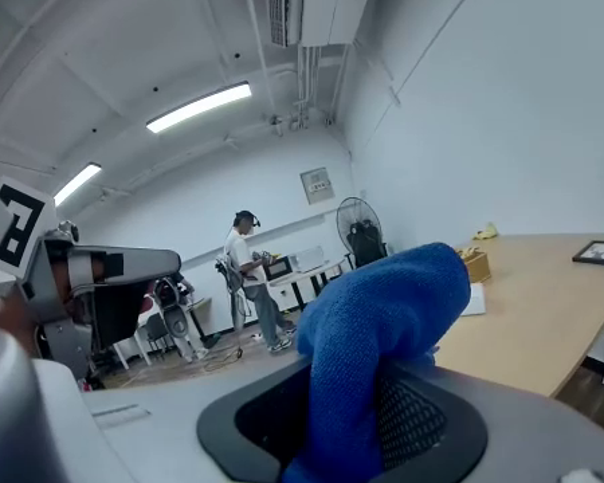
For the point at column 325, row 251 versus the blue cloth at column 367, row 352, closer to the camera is the blue cloth at column 367, row 352.
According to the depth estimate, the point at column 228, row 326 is 352 cm from the camera.
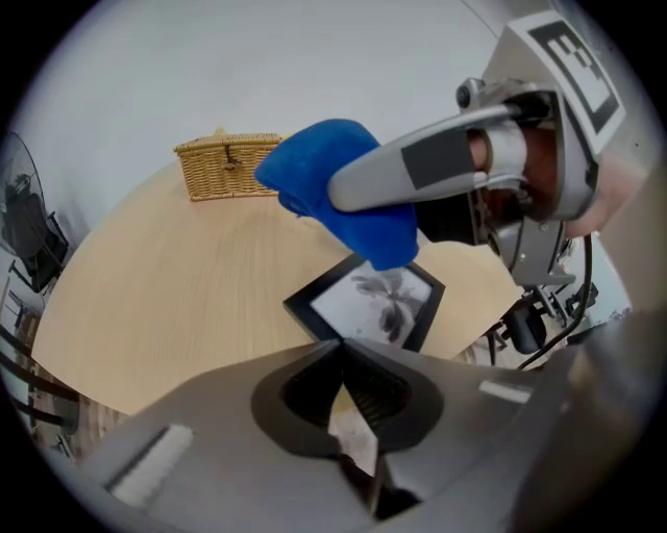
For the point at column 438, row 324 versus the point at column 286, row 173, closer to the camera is the point at column 286, row 173.
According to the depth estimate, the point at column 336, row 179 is 10 cm from the camera.
